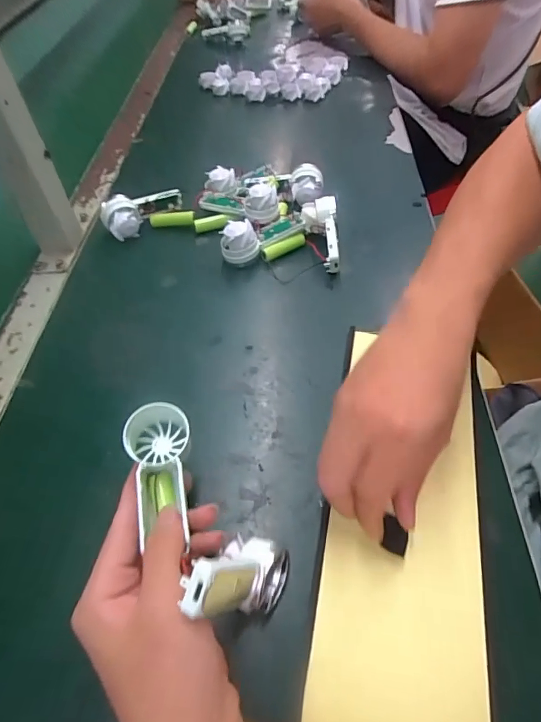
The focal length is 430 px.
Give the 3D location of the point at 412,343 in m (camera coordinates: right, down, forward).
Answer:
(0.089, -0.011, 0.271)

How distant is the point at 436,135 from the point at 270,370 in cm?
75.2

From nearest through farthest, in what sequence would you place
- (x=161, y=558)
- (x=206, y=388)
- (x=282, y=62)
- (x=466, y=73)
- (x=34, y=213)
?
(x=161, y=558)
(x=206, y=388)
(x=34, y=213)
(x=466, y=73)
(x=282, y=62)

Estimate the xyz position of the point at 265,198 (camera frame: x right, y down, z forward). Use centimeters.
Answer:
(-0.5, -17.2, 45.9)

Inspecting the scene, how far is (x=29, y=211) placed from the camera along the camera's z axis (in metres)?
0.446

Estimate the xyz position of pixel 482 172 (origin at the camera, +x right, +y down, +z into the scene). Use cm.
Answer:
(17.3, -15.4, 35.3)

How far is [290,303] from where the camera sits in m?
0.432

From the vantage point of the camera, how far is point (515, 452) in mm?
424

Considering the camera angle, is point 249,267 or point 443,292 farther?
point 249,267

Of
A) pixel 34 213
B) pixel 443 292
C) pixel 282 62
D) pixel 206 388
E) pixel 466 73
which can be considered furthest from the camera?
pixel 282 62

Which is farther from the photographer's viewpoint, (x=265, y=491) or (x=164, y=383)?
(x=164, y=383)

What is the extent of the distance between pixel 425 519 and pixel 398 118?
59.4cm

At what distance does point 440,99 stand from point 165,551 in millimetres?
813

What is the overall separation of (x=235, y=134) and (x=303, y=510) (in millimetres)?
590

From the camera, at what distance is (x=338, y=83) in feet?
2.320

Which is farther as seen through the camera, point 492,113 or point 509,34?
point 492,113

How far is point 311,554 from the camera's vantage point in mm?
298

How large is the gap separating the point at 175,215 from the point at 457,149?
2.239 feet

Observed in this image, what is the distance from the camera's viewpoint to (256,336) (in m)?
0.406

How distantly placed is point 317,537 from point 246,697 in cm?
10.0

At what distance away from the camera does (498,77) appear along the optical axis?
0.795 meters

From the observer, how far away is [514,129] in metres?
0.348

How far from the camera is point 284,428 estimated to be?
1.146 feet
